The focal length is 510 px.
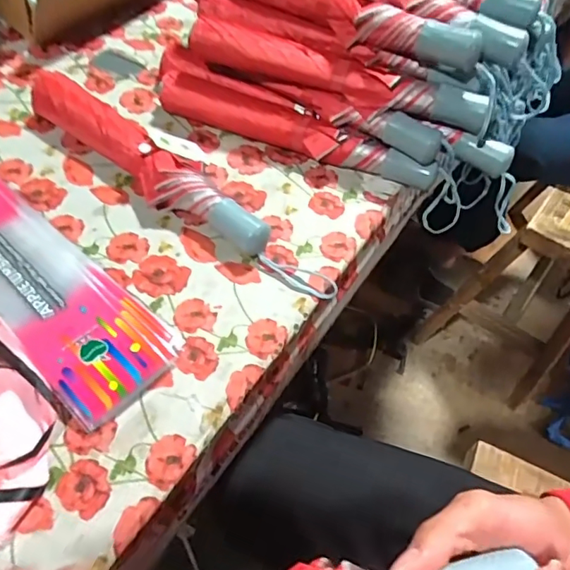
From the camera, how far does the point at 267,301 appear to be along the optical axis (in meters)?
0.491

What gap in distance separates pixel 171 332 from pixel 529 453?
3.411 ft

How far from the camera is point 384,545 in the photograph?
16.50 inches

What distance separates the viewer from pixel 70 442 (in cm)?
40.4

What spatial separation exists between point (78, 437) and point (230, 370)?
131mm

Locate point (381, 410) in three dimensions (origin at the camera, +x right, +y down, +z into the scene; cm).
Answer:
(22.9, 30.0, 122.5)

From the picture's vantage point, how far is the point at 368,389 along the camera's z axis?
4.111ft

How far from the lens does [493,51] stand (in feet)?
1.719

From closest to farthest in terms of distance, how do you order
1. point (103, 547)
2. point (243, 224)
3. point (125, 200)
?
point (103, 547) < point (243, 224) < point (125, 200)

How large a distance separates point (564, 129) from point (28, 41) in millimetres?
864

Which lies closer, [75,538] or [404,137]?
[75,538]

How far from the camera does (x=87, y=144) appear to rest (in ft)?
1.910

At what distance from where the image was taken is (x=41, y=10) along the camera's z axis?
25.18 inches

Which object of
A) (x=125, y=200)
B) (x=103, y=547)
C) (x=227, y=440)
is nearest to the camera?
(x=103, y=547)

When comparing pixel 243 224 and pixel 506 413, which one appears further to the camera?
pixel 506 413

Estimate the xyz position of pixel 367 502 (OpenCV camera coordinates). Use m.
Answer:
(0.072, 0.190, 0.450)

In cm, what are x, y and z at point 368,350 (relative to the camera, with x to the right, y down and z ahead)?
(21.2, 16.5, 130.2)

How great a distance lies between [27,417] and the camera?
41.0 centimetres

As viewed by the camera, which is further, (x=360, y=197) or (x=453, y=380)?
(x=453, y=380)

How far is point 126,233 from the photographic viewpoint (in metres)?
0.528

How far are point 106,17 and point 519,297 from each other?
105.3 centimetres

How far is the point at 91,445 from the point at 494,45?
0.530m

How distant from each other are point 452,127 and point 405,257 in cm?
81.8
